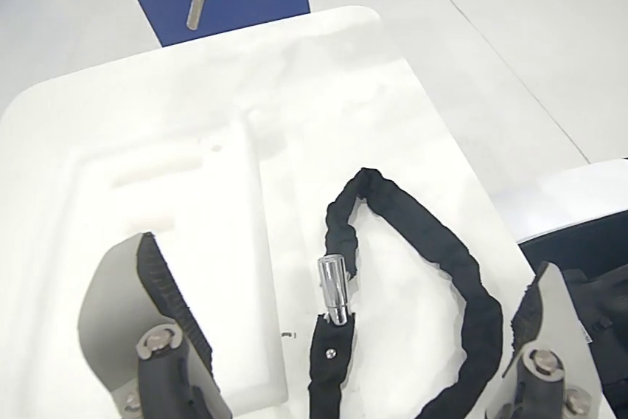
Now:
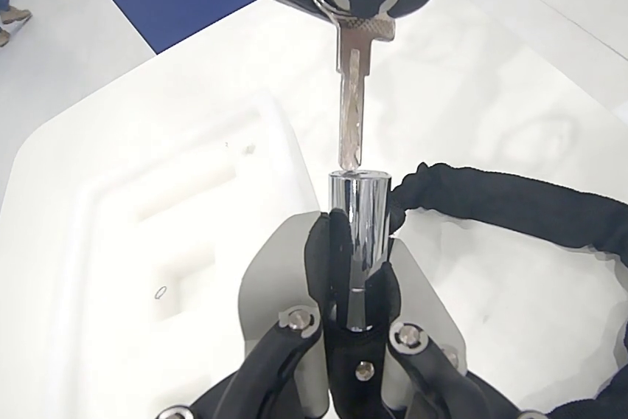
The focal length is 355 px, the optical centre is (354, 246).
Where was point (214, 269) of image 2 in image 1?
[169, 232]
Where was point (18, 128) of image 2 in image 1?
[1, 69]
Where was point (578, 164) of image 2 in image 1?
[446, 210]
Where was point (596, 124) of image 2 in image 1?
[468, 185]
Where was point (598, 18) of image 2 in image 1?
[558, 97]
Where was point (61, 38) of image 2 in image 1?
out of view
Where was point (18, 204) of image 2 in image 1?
[7, 148]
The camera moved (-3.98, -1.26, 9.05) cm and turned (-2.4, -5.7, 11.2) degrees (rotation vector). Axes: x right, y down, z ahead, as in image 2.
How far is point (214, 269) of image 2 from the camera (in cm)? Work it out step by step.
In image 1: (169, 232)
Lens distortion: small
Without the rotation = (169, 232) rotated by (2.4, 5.7, -11.2) degrees = (211, 249)
Shift in y = 249 - 269 = -20 px
Pixels from centre = 249 - 246 = 3 px
Depth = (focal length × move down - pixels from centre × move ahead) / shift = (355 × (-1.26) - 3 × 9.05) / (-20) = (-447.3 - 27.15) / (-20) = -474.45 / (-20) = 23.7 cm
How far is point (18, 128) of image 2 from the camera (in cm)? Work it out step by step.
In image 1: (1, 69)
Lens distortion: too large to triangulate
Depth by eye ≈ 200.7 cm
